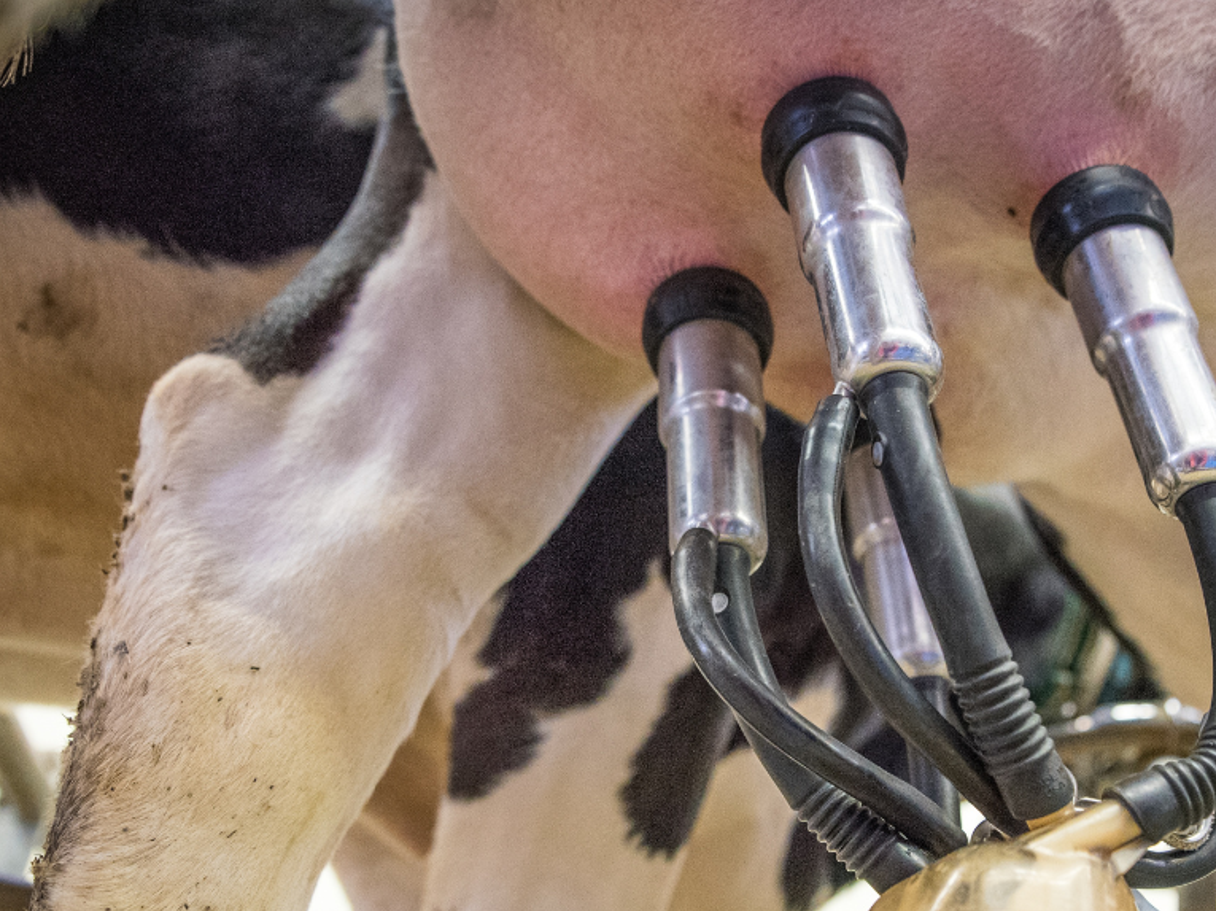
is the black rubber hose at x=964, y=603 closer than 40 centimetres to the camera Answer: No
Point x=229, y=673 is how far from the camera? Answer: Its depth is about 87.4 centimetres.
At what distance from the camera does point x=315, y=708 appear? Answer: I'd say 88.7 centimetres.
